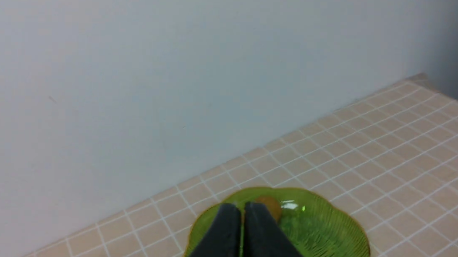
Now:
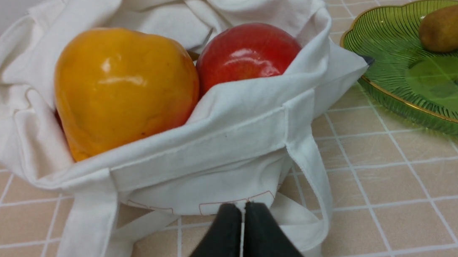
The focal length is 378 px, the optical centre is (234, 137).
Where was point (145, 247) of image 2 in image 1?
out of view
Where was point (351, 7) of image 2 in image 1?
[185, 191]
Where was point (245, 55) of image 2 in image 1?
out of view
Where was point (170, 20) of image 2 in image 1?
out of view
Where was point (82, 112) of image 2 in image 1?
out of view
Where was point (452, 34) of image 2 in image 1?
hidden
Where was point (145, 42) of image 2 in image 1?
out of view
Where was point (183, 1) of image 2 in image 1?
out of view
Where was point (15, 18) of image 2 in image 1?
out of view
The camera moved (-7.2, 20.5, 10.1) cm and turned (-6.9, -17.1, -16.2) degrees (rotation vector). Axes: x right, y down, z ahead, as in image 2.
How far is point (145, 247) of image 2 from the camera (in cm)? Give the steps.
In image 1: out of view, so can't triangulate
Estimated depth ≈ 25.6 cm
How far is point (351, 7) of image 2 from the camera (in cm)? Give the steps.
In image 1: (185, 191)
Lens distortion: small
With the camera's turn undone = (185, 191) rotated by (6.9, 17.1, 16.2) degrees = (291, 146)
Parallax in y = 146 − 7 = 139 px
Pixels from centre = 146 − 137 = 9 px
Depth = (focal length × move down − pixels from centre × move ahead) / parallax = (378 × 20.5 − 9 × 10.1) / 139 = (7749 − 90.9) / 139 = 7658.1 / 139 = 55.1 cm
